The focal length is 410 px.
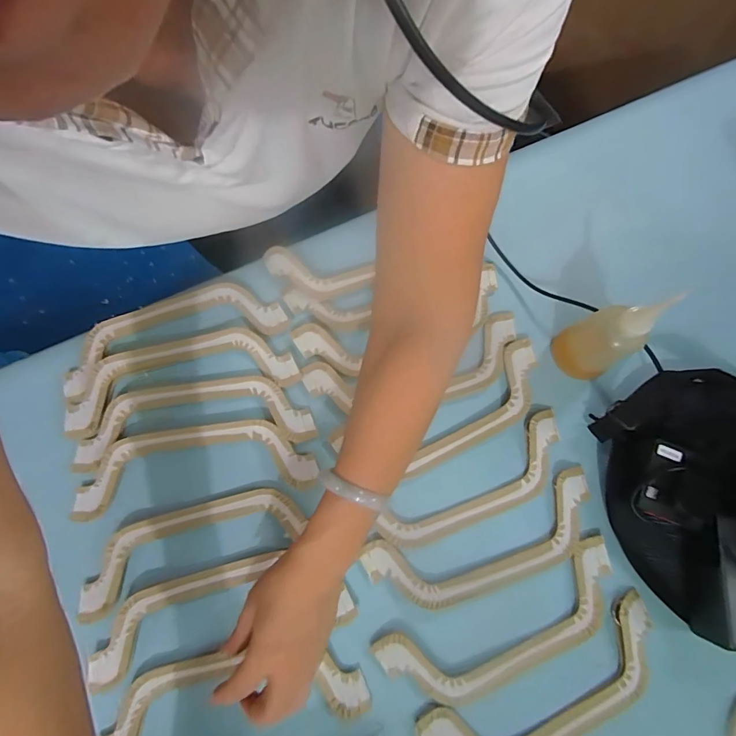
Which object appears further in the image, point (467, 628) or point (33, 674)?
point (467, 628)

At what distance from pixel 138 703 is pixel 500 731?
353 millimetres

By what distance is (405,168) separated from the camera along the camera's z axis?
0.253 meters

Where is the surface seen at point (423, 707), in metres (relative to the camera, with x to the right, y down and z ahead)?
(0.055, 0.339, 0.408)

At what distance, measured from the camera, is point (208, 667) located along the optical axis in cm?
41.8

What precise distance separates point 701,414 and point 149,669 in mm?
642

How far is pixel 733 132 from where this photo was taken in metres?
0.630

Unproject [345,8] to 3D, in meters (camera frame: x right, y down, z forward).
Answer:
(-0.009, -0.142, 0.161)

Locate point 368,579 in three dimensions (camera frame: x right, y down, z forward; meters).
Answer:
(0.001, 0.223, 0.432)

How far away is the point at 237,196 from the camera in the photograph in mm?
274

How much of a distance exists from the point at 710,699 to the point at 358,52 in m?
0.646

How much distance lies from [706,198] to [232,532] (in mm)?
805

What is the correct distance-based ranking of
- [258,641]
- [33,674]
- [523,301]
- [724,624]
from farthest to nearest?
1. [523,301]
2. [724,624]
3. [258,641]
4. [33,674]

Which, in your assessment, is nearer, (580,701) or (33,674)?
(33,674)

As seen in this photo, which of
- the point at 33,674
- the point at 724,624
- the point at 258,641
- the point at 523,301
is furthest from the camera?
the point at 523,301

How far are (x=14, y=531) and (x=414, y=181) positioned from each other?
12.83 inches

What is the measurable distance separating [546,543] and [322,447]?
0.269 meters

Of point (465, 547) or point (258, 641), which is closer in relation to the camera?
point (258, 641)

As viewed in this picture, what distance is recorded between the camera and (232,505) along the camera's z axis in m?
0.447

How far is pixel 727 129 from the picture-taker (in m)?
0.640

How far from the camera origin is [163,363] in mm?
492

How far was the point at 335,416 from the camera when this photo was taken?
48.1cm

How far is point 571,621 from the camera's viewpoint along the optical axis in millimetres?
428
